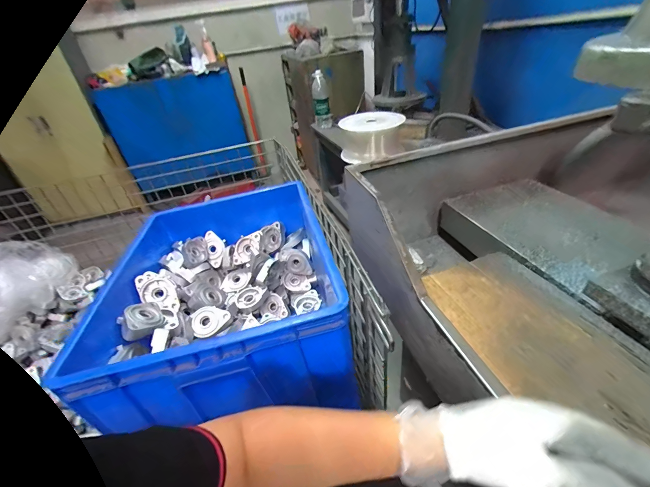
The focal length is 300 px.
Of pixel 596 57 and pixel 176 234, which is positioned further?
pixel 176 234

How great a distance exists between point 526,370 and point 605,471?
167 millimetres

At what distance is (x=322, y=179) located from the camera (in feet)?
8.122

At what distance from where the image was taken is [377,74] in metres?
2.044

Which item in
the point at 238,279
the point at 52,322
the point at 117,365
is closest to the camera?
the point at 117,365

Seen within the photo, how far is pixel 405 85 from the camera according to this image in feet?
6.133

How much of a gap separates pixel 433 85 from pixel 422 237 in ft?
4.886

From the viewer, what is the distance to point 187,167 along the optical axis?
3.779 ft

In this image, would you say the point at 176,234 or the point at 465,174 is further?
the point at 176,234

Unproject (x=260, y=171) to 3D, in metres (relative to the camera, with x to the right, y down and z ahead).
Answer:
(-0.275, -0.307, 1.292)

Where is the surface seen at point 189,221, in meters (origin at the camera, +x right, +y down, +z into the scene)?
(-0.380, -0.063, 0.857)

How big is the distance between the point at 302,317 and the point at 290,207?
1.806 ft

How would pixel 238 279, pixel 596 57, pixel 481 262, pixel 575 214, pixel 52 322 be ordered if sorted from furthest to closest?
pixel 52 322 > pixel 238 279 > pixel 575 214 > pixel 481 262 > pixel 596 57

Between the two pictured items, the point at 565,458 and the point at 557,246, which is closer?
the point at 565,458

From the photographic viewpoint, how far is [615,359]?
35.9 cm

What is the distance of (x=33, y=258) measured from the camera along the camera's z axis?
1045mm

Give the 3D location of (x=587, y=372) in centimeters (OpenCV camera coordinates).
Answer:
(30.5, 15.1, 35.5)

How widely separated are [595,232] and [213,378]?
0.724 m

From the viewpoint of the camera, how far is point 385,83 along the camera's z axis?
1.880m

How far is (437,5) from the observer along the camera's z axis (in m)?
1.573

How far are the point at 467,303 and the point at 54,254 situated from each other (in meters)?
1.350

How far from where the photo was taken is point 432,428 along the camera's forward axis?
263 millimetres

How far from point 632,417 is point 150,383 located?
56.2 cm
